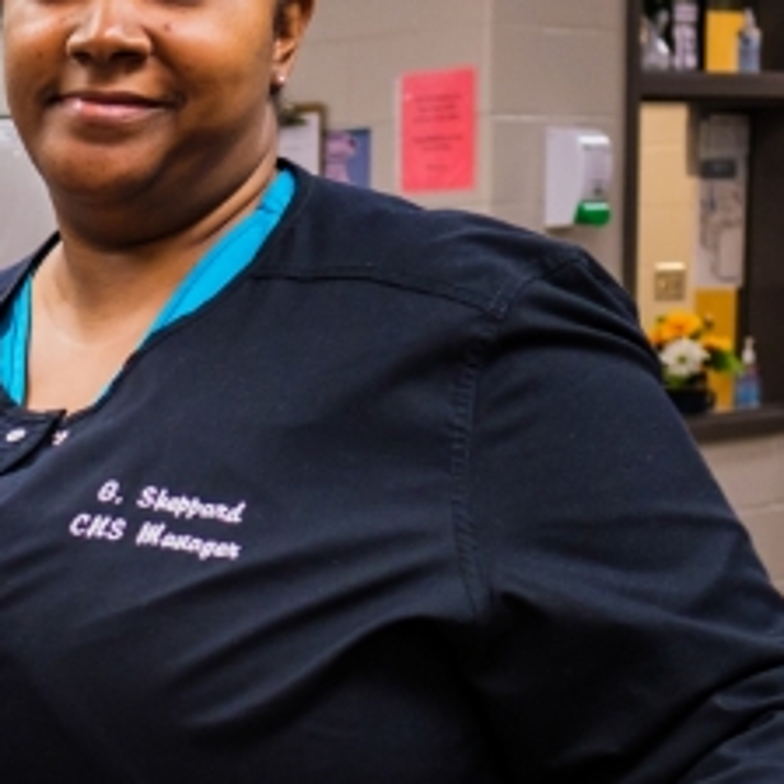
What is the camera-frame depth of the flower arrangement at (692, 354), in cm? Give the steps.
Edges: (679, 308), (706, 386)
Physical size across the view ≈ 23.0 cm
Size in the image = √((706 − 679)² + (386 − 308)²) = 83 px
Focal length ≈ 2100 px
Depth = focal length × physical size ÷ size in the image = 2100 × 23.0 ÷ 83 = 581.9 cm
